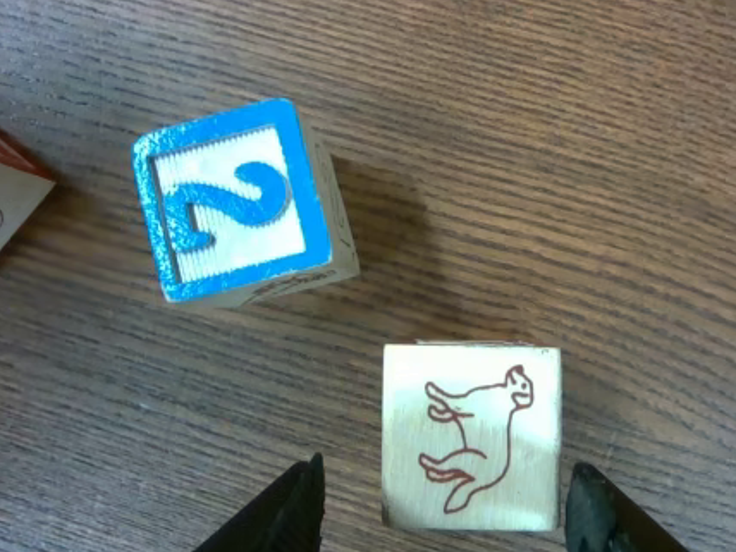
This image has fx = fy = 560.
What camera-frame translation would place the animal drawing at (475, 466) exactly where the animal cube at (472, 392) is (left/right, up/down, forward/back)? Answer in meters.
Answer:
Left by 0.001 m; up by 0.012 m; forward by 0.001 m.
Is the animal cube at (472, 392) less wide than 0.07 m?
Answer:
Yes.
